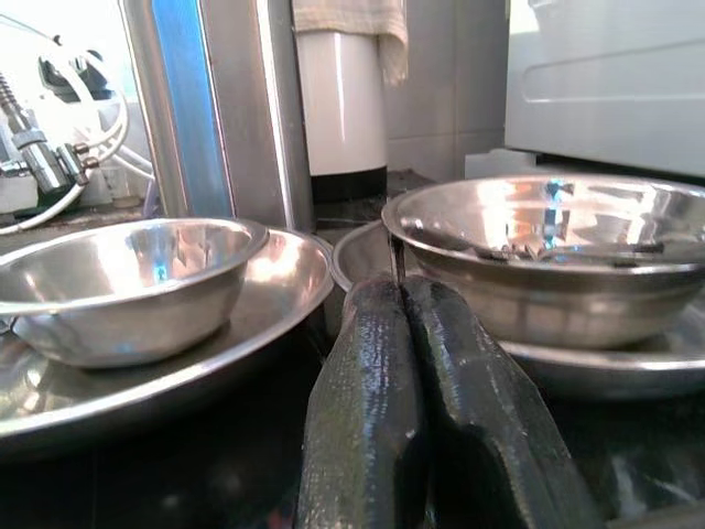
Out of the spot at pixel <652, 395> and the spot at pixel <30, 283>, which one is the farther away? The spot at pixel <30, 283>
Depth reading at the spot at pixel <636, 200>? 20.7 cm
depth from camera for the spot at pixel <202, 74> 28.0 cm
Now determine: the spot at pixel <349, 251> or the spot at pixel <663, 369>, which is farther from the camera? The spot at pixel <349, 251>
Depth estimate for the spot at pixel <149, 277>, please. 22.2 cm
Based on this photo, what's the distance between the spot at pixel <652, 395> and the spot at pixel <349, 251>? 13.0 cm
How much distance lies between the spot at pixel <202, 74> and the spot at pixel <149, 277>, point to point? 14.0 cm
